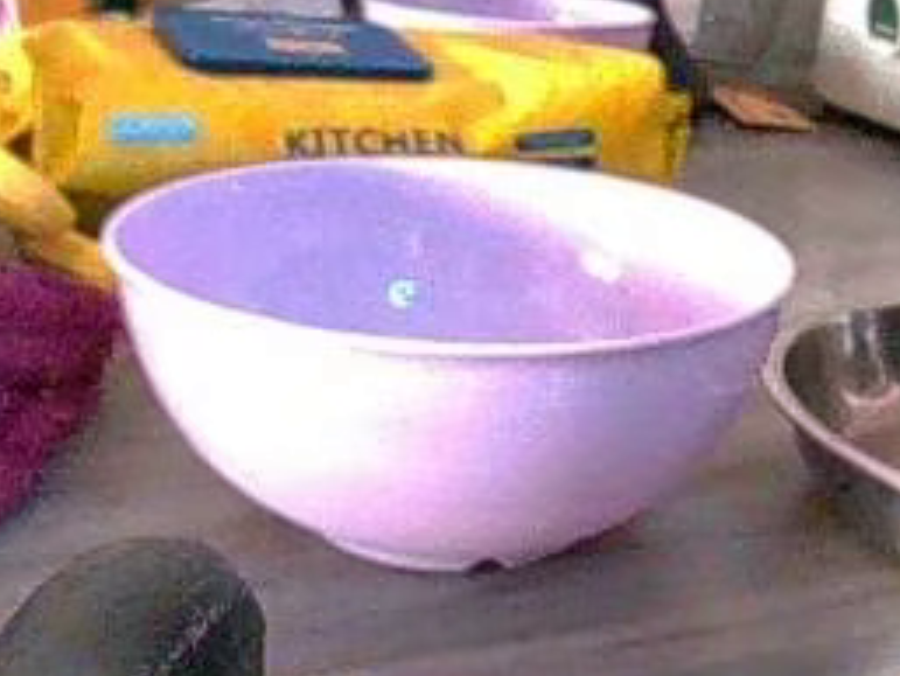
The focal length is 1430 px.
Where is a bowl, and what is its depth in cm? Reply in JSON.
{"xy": [450, 362], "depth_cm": 24.6}
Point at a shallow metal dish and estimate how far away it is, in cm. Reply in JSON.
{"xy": [870, 387], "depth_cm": 36.3}
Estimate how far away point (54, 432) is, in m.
0.316
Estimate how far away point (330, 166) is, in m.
0.351
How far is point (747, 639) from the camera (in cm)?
27.9
